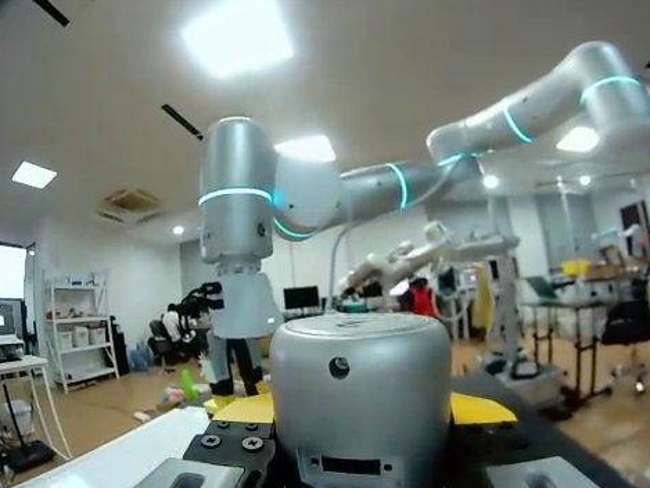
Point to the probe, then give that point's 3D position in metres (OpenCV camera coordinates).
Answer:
(361, 441), at (0.007, 0.048, 0.060)

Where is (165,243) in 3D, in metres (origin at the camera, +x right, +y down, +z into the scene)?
(-3.259, -0.076, 5.363)

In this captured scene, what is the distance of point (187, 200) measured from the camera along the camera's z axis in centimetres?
404.5

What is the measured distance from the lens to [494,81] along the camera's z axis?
6.613 feet

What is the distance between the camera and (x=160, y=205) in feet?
13.128

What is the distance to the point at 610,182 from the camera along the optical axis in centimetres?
316.8

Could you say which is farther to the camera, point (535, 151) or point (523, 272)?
point (523, 272)

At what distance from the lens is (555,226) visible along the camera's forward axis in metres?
3.851

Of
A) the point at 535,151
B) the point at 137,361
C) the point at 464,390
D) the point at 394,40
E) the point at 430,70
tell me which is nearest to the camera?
the point at 464,390

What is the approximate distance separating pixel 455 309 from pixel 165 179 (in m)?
4.851

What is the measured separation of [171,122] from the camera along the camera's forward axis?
91.00 inches

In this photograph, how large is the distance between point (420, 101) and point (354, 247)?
298.9 centimetres

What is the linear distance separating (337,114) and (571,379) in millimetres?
3148

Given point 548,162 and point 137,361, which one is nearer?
point 548,162

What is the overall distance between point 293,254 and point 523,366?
4126 mm

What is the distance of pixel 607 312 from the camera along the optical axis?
1324 millimetres

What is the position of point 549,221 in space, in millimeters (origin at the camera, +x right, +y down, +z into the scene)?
(3791, -484, 3954)

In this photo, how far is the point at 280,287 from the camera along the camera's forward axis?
5.043 metres
